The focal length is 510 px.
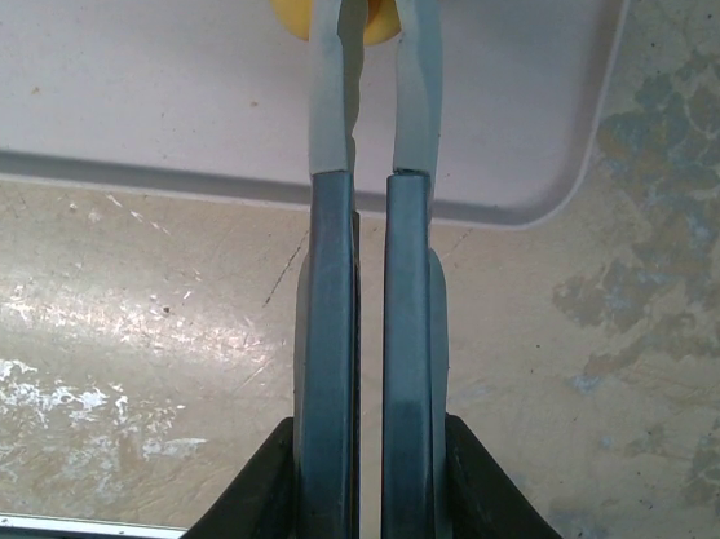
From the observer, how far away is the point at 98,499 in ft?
0.793

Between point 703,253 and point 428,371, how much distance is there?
26.7cm

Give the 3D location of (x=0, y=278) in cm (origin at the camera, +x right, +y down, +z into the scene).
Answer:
(-14.4, 0.4, 20.2)

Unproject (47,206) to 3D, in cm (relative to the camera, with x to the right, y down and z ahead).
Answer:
(-12.3, -2.5, 19.8)

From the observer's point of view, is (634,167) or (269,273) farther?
(634,167)

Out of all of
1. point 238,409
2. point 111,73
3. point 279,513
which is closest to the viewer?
point 279,513

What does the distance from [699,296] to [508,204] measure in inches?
5.52

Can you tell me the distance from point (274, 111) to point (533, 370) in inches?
7.44

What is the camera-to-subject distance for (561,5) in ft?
0.712

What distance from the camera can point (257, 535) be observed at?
60 millimetres

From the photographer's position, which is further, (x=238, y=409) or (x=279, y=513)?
(x=238, y=409)

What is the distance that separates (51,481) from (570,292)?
0.270 m

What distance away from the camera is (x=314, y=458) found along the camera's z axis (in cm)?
7.8

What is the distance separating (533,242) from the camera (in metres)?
0.251

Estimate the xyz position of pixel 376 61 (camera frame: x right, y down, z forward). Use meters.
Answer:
(0.007, -0.085, 0.207)

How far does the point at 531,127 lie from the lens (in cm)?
23.1

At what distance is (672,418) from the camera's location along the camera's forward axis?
1.021 feet

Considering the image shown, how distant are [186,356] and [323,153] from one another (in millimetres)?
170

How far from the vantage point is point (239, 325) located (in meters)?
0.230

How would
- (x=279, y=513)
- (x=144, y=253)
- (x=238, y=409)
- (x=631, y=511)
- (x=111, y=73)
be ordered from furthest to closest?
1. (x=631, y=511)
2. (x=238, y=409)
3. (x=144, y=253)
4. (x=111, y=73)
5. (x=279, y=513)

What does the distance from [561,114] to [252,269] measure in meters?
0.158

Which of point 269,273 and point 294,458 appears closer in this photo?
point 294,458

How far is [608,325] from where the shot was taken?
10.90 inches
